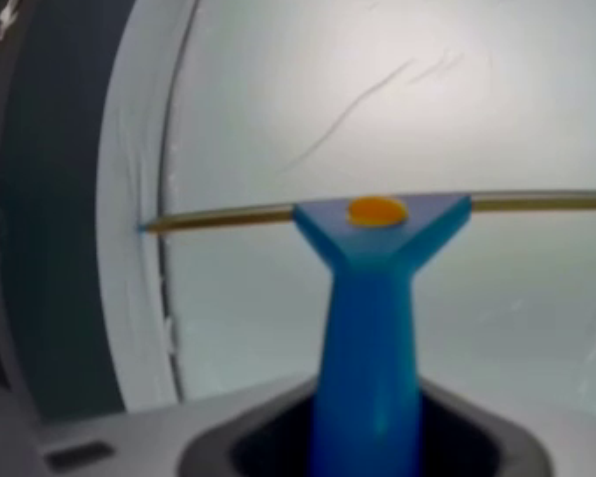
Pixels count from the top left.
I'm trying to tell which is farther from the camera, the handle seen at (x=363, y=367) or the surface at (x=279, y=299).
the surface at (x=279, y=299)

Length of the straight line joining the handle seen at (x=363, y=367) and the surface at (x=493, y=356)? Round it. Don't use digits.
twelve centimetres

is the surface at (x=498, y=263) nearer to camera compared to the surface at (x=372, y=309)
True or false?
false

